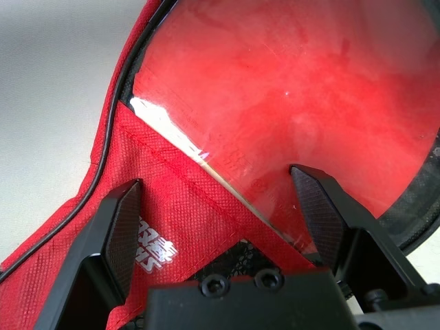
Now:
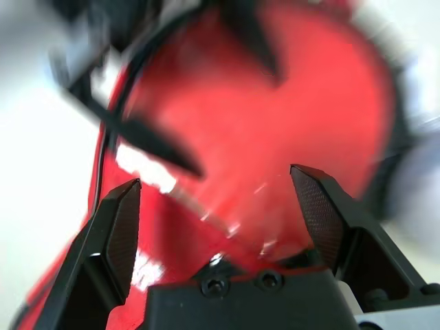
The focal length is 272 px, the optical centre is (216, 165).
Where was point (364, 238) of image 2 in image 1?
on the gripper
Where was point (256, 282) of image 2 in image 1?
on the gripper
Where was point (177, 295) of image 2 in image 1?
on the gripper
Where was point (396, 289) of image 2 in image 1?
on the gripper
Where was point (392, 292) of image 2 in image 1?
on the gripper
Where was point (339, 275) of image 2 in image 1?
on the gripper
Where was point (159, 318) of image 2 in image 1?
on the gripper
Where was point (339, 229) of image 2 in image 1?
on the gripper
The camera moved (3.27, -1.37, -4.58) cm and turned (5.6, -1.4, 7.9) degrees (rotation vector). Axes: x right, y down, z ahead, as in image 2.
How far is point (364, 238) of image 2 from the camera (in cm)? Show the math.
Same point in image 1: it moves with the camera, so can't triangulate
Depth ≈ 8.2 cm
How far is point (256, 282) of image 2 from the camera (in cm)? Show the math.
Same point in image 1: it moves with the camera, so can't triangulate
Depth ≈ 6.5 cm
